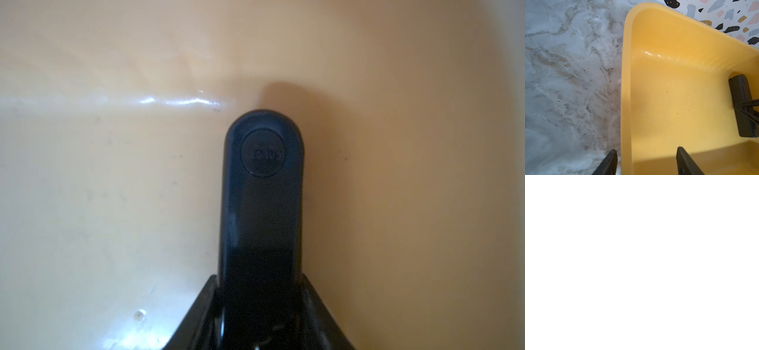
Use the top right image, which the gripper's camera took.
L/R of the black pruning pliers at 741,101 w.r.t. gripper - right
jaw tips to the black pruning pliers at 741,101 forward along the gripper's axis - 12.8 cm
